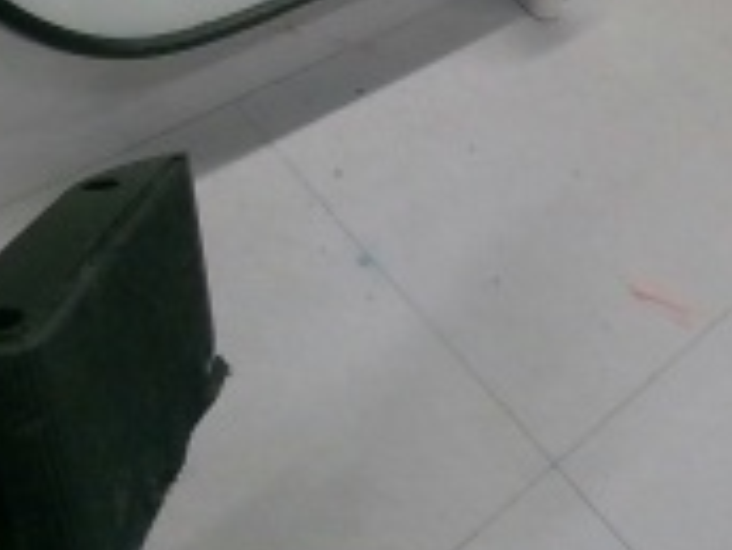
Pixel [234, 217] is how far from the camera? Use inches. 6.7 inches
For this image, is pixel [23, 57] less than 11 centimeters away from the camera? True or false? false
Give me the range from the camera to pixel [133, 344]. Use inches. 3.5 inches
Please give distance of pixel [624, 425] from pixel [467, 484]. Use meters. 0.032 meters
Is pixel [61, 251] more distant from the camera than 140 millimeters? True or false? false
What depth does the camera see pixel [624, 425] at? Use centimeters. 15.8 centimeters
